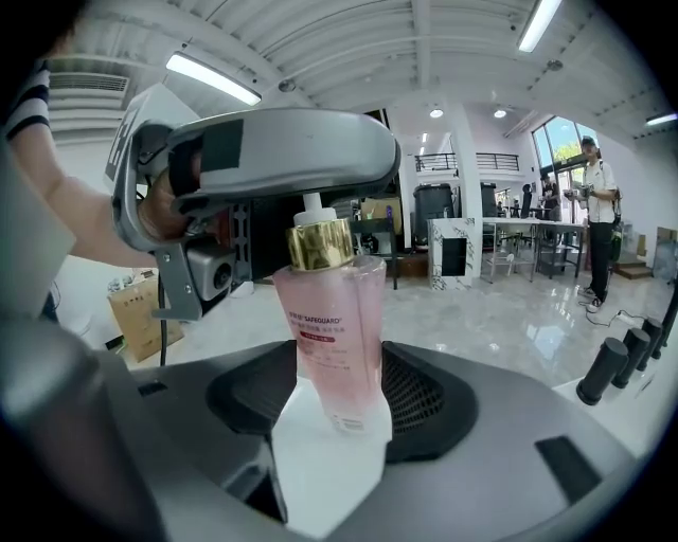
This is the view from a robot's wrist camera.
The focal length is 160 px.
Between the point at x=458, y=239 and the point at x=433, y=138, the one lying at greater depth is the point at x=433, y=138.
Between the point at x=266, y=286 and the point at x=409, y=217, the one lying at greater depth is the point at x=266, y=286.
Between the point at x=471, y=342 and the point at x=370, y=241, the one lying at greater depth is the point at x=370, y=241.
